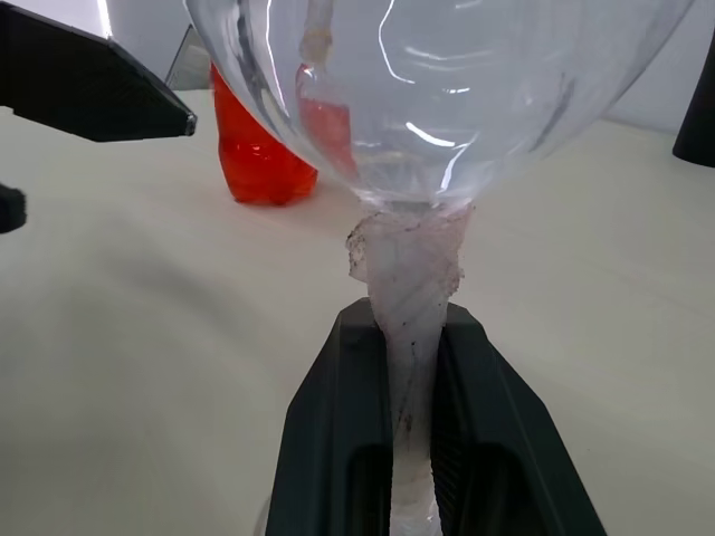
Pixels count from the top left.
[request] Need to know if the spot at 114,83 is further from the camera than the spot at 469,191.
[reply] yes
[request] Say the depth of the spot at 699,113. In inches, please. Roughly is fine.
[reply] 16 in
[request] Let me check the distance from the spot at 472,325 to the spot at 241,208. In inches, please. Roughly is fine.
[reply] 9 in
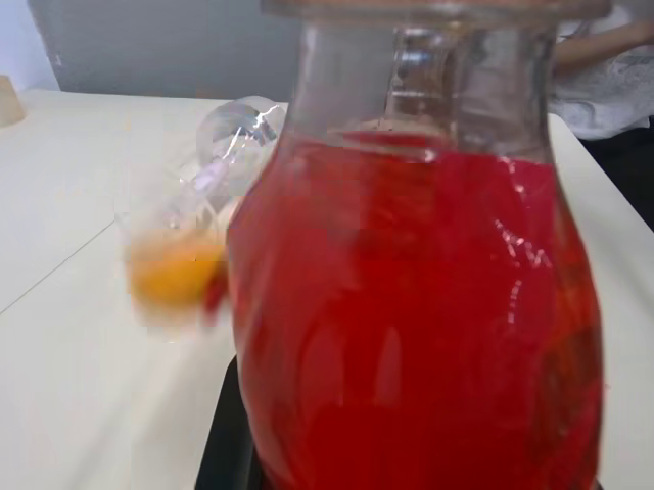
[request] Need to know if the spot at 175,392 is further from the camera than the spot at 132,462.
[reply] yes
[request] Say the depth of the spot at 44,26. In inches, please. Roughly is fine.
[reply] 24 in
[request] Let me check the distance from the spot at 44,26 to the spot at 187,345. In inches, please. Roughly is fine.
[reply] 26 in
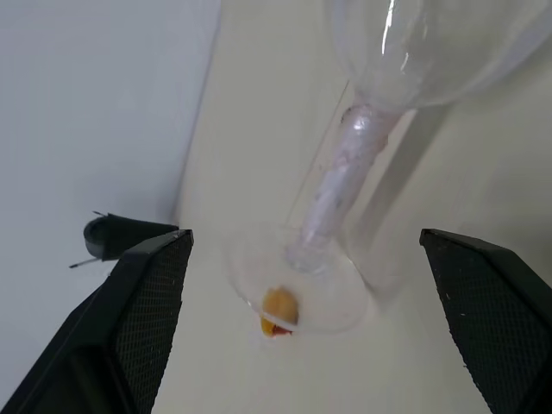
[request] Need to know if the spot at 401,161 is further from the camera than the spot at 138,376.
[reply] yes
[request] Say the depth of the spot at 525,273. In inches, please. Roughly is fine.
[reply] 3 in
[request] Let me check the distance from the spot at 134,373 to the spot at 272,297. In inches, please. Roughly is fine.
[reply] 7 in
